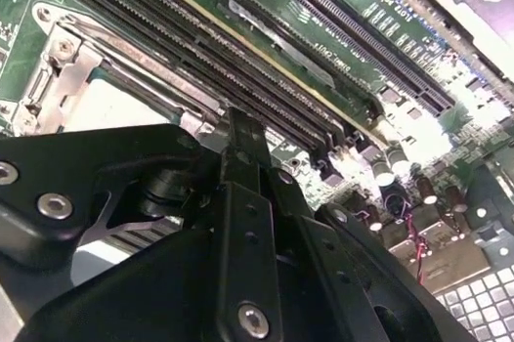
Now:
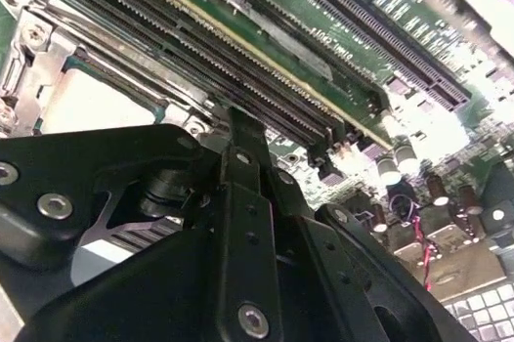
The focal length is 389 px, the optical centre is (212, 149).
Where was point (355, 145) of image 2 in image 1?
[353, 147]
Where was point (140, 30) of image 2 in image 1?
[161, 44]
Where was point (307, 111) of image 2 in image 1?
[310, 118]
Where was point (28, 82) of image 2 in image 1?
[53, 92]
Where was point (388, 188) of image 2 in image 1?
[382, 189]
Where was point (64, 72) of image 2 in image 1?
[88, 83]
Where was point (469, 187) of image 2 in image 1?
[455, 187]
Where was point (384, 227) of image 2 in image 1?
[379, 226]
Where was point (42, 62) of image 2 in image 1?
[68, 73]
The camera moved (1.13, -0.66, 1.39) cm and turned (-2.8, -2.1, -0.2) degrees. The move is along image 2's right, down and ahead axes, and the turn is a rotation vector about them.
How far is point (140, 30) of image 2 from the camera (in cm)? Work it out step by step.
Same point in image 1: (161, 44)
Lens distortion: small
Without the rotation = (161, 44) rotated by (2.8, 2.1, 0.2) degrees = (175, 24)
Parallax in x = 175 − 140 = 35 px
Pixels from centre = 175 − 212 = -37 px
Depth = (focal length × move right − pixels from centre × move ahead) ÷ parallax = (389 × 1.13 − (-37) × 1.39) ÷ 35 = (439.57 − (-51.43)) ÷ 35 = 491 ÷ 35 = 14.0 cm
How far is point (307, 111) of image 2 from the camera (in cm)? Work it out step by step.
Same point in image 1: (310, 118)
Lens distortion: small
Without the rotation = (310, 118) rotated by (2.8, 2.1, 0.2) degrees = (326, 99)
Parallax in x = 326 − 307 = 19 px
Pixels from centre = 326 − 212 = 114 px
Depth = (focal length × move right − pixels from centre × move ahead) ÷ parallax = (389 × 1.13 − 114 × 1.39) ÷ 19 = (439.57 − 158.46) ÷ 19 = 281.11 ÷ 19 = 14.8 cm
